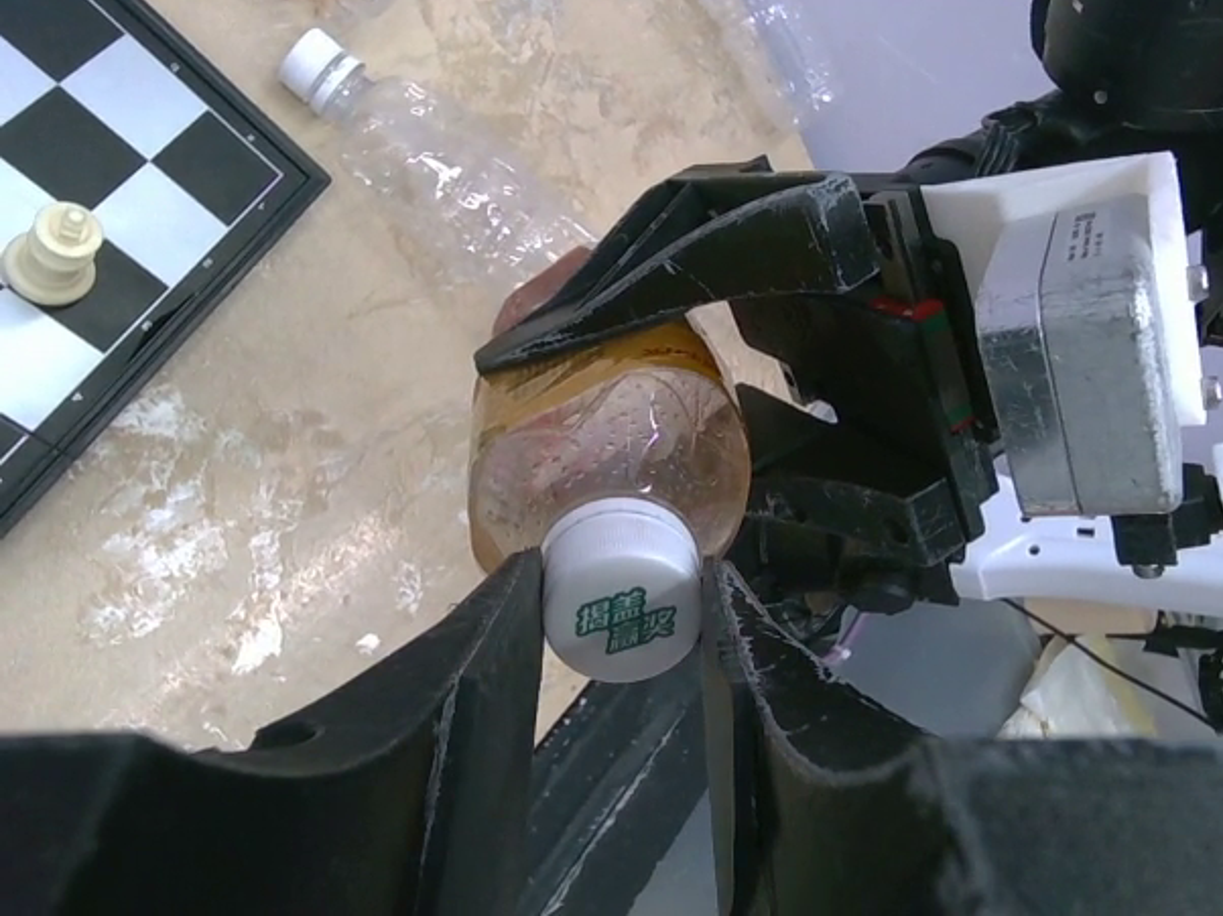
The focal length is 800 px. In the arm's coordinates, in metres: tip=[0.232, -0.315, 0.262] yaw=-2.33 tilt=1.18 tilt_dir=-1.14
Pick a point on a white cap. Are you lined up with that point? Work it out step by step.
White cap: pixel (620, 585)
Spot straight below the gripper: (619, 565)
Gap right in the picture ≈ -0.006 m
Gap up in the picture ≈ -0.003 m
Picture right, in the arm's axes = (cos(yaw), sin(yaw)) = (cos(-2.33), sin(-2.33)) = (-0.688, -0.725)
Picture up, in the arm's axes = (-sin(yaw), cos(yaw)) = (0.725, -0.688)
Move = gap right × picture right + gap up × picture up = -0.006 × (-0.688, -0.725) + (-0.003) × (0.725, -0.688) = (0.002, 0.006) m
Goal = tip + move = (0.232, -0.315) + (0.002, 0.006) = (0.234, -0.309) m
Distance to move = √(0.002² + 0.006²) = 0.006 m
Lined up (within 0.02 m)? 0.006 < 0.02, so yes
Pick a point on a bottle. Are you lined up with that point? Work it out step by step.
Bottle: pixel (612, 449)
Spot straight below the gripper: (619, 565)
Gap right in the picture ≈ 0.011 m
Gap up in the picture ≈ 0.025 m
Picture right, in the arm's axes = (cos(yaw), sin(yaw)) = (cos(-2.33), sin(-2.33)) = (-0.688, -0.725)
Picture up, in the arm's axes = (-sin(yaw), cos(yaw)) = (0.725, -0.688)
Move = gap right × picture right + gap up × picture up = 0.011 × (-0.688, -0.725) + 0.025 × (0.725, -0.688) = (0.011, -0.025) m
Goal = tip + move = (0.232, -0.315) + (0.011, -0.025) = (0.243, -0.340) m
Distance to move = √(0.011² + (-0.025)²) = 0.027 m
Lined up (within 0.02 m)? 0.027 ≥ 0.02, so no
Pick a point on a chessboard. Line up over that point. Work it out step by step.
Chessboard: pixel (124, 124)
Spot straight below the gripper: (619, 565)
Gap right in the picture ≈ -0.061 m
Gap up in the picture ≈ 0.169 m
Picture right, in the arm's axes = (cos(yaw), sin(yaw)) = (cos(-2.33), sin(-2.33)) = (-0.688, -0.725)
Picture up, in the arm's axes = (-sin(yaw), cos(yaw)) = (0.725, -0.688)
Move = gap right × picture right + gap up × picture up = -0.061 × (-0.688, -0.725) + 0.169 × (0.725, -0.688) = (0.164, -0.072) m
Goal = tip + move = (0.232, -0.315) + (0.164, -0.072) = (0.396, -0.387) m
Distance to move = √(0.164² + (-0.072)²) = 0.179 m
Lined up to begin with (within 0.02 m)? 0.179 ≥ 0.02, so no
